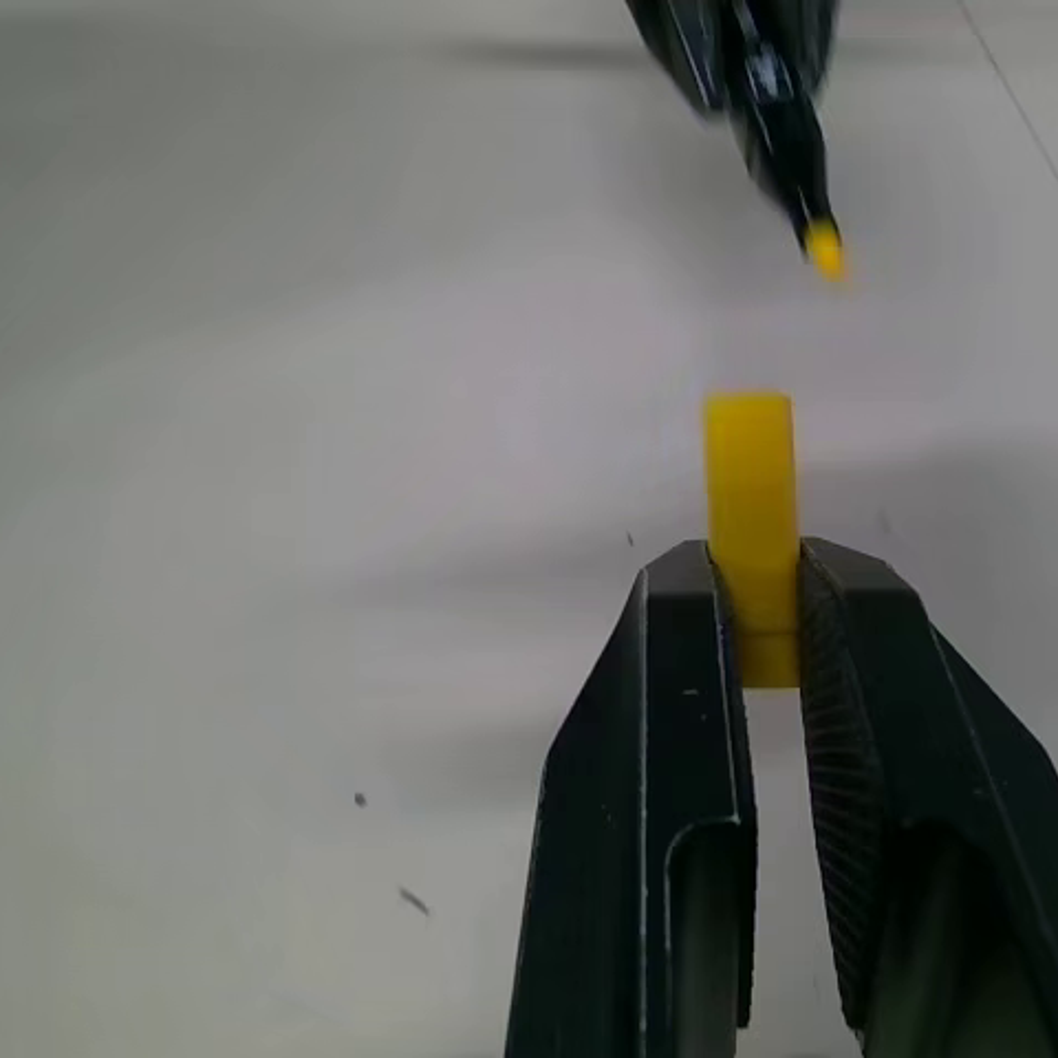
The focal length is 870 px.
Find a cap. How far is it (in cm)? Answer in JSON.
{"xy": [748, 510], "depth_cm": 9.1}
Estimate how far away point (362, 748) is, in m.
0.163
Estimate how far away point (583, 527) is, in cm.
19.2
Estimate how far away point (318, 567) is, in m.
0.177
